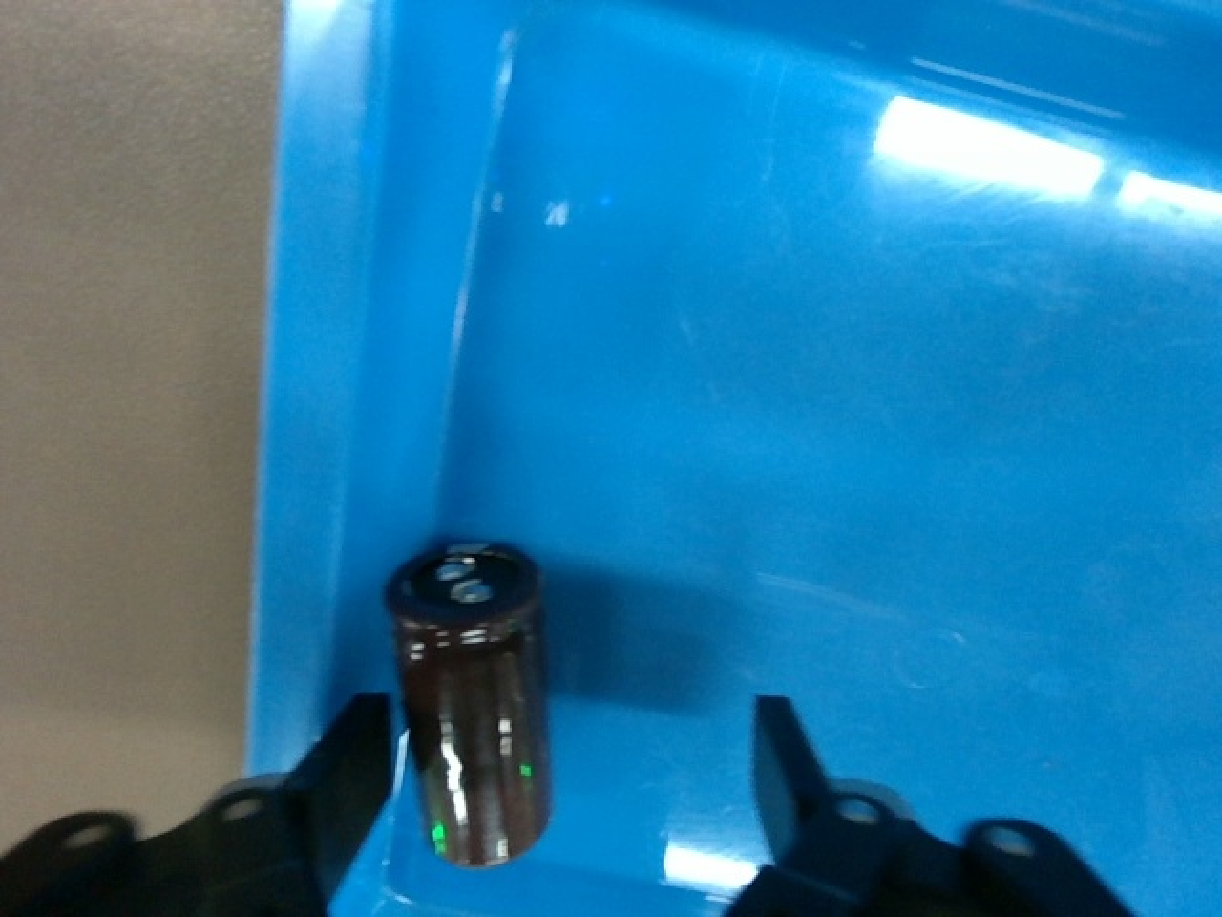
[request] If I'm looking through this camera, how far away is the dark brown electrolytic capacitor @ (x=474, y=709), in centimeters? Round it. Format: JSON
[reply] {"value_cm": 14}
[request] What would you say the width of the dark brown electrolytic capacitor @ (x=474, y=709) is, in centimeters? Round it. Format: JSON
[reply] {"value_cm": 3}
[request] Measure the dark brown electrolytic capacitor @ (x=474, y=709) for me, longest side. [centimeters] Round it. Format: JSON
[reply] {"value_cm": 7}
